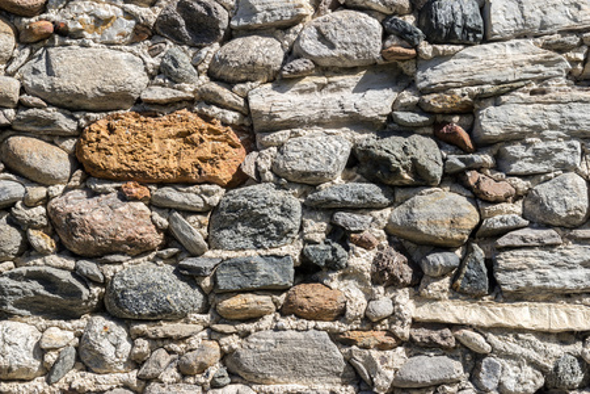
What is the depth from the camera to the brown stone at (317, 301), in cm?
215.0
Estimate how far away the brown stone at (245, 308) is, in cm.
214.5
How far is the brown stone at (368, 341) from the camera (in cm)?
212.7
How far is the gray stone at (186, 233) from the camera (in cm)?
221.7
